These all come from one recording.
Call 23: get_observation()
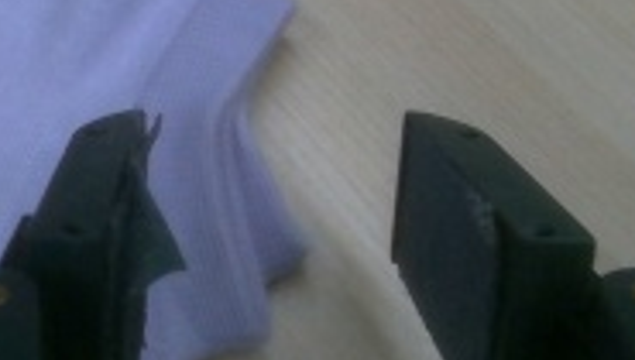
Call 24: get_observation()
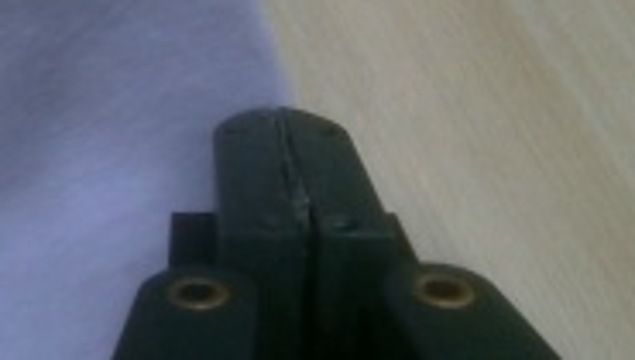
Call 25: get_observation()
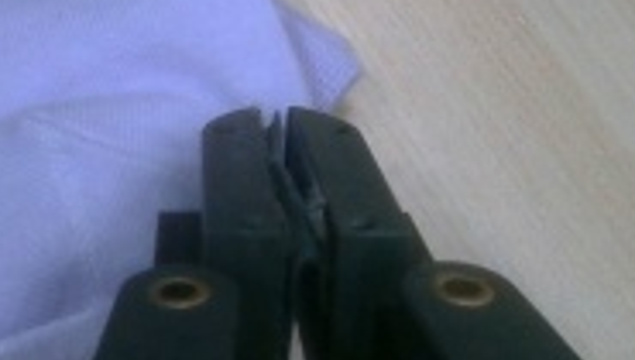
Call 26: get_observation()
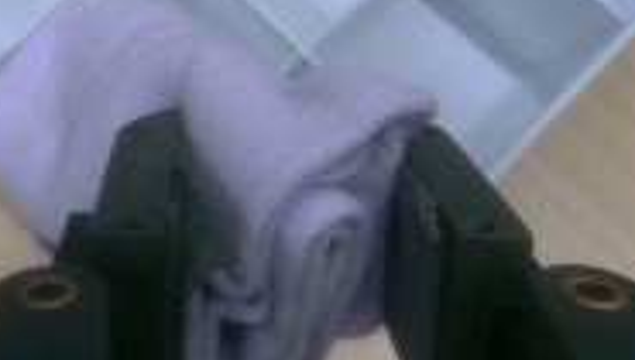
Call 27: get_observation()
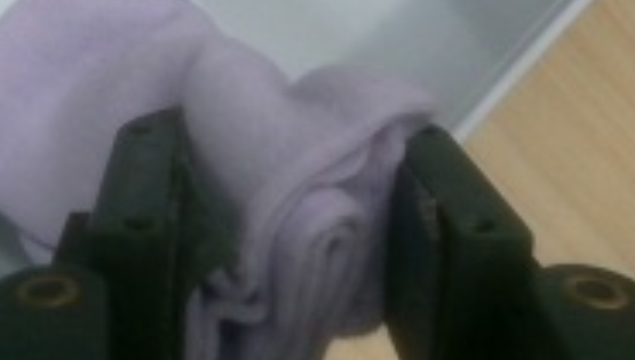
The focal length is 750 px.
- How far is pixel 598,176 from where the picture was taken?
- 238 millimetres
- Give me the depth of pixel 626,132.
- 240 millimetres
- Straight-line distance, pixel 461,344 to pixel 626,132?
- 181 millimetres
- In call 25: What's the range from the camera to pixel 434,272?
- 71 millimetres
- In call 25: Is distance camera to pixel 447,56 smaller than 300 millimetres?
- yes
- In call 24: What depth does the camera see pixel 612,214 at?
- 134 millimetres
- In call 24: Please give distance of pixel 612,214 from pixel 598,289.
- 13 millimetres
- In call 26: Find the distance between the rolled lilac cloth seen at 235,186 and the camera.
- 89 millimetres
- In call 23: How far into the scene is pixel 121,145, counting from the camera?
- 89 millimetres
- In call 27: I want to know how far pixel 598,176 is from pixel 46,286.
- 201 millimetres
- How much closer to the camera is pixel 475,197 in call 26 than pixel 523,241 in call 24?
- 46 millimetres
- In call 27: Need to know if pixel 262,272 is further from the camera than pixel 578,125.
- no
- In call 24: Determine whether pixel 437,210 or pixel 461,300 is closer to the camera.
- pixel 461,300
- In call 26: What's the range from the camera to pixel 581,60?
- 245 millimetres
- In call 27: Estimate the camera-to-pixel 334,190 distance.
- 89 millimetres
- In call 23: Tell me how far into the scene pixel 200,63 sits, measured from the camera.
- 144 millimetres
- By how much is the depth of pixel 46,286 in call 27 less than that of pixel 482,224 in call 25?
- 63 millimetres
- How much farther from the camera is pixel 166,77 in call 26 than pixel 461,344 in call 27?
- 22 millimetres
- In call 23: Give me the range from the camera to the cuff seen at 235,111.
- 140 millimetres
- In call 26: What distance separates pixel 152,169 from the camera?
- 83 millimetres
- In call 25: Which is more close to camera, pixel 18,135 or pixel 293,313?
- pixel 293,313
